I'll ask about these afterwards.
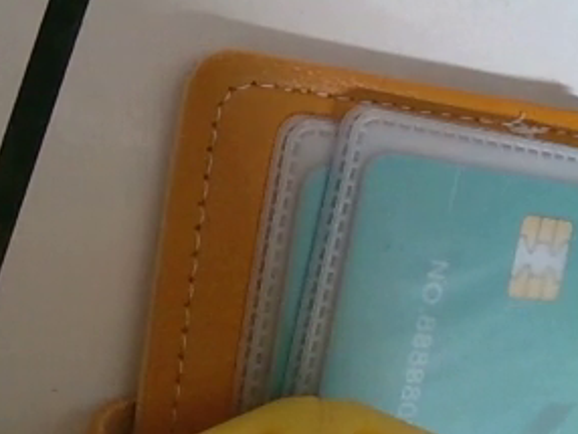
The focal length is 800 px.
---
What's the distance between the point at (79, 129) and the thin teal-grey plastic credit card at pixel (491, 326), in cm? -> 6
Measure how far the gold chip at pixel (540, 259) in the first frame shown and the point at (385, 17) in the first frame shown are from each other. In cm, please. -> 4
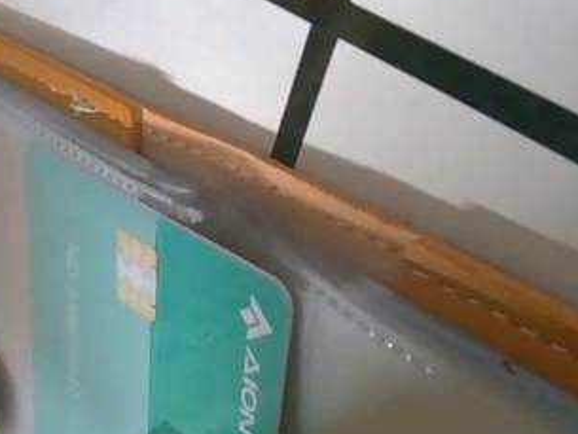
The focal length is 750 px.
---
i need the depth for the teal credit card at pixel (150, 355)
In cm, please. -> 10
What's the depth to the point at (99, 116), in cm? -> 10
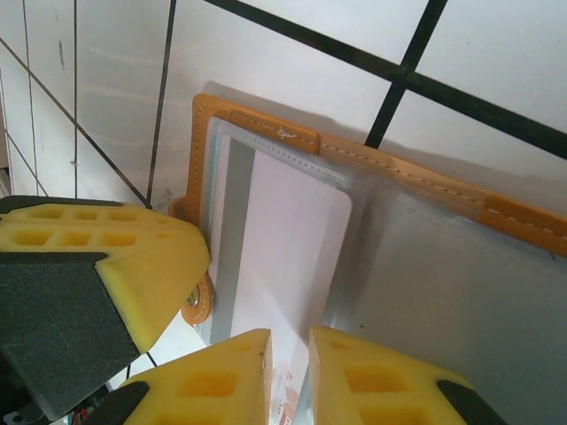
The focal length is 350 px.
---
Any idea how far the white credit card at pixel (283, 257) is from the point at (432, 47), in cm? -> 6
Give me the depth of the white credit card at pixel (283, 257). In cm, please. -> 10
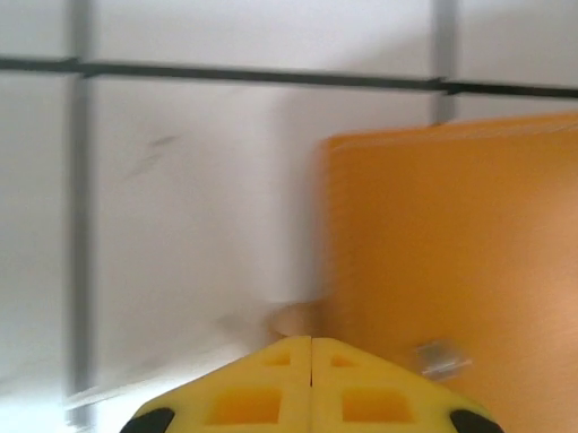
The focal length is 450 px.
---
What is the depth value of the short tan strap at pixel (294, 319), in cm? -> 13
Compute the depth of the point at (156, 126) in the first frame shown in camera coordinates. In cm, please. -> 9
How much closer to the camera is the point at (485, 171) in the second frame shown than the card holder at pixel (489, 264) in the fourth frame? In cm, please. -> 4
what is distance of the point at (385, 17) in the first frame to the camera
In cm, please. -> 10
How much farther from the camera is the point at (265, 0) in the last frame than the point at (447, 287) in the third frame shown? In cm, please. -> 4
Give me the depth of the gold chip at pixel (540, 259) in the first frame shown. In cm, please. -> 10
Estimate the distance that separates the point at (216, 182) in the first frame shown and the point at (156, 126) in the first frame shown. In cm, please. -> 1
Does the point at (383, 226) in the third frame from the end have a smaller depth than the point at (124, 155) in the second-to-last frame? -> yes
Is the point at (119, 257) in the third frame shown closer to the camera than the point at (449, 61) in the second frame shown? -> no
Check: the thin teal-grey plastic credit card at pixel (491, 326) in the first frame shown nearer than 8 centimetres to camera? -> no
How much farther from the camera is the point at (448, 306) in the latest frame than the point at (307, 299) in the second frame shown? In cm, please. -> 4
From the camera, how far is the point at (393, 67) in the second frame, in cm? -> 8
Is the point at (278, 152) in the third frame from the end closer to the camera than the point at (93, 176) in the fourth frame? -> yes
